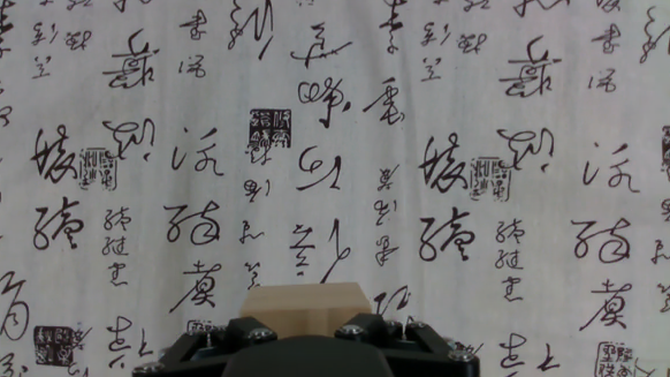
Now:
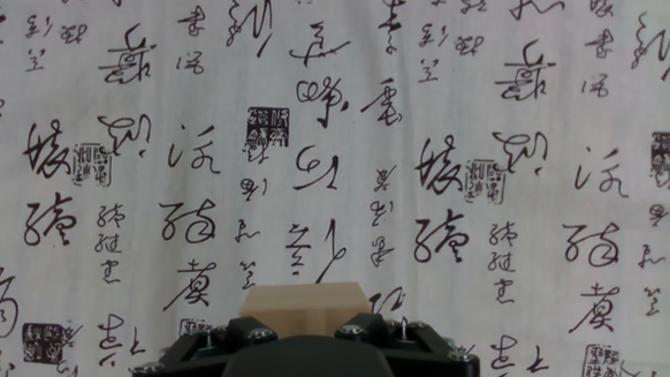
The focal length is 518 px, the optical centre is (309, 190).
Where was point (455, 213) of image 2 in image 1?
[460, 211]
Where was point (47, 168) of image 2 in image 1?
[55, 173]
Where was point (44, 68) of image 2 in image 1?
[50, 75]
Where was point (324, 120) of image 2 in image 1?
[325, 121]
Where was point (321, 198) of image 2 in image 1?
[325, 199]
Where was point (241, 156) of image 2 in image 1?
[244, 158]
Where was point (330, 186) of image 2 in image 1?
[334, 186]
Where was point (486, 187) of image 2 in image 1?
[491, 184]
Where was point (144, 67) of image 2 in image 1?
[147, 72]
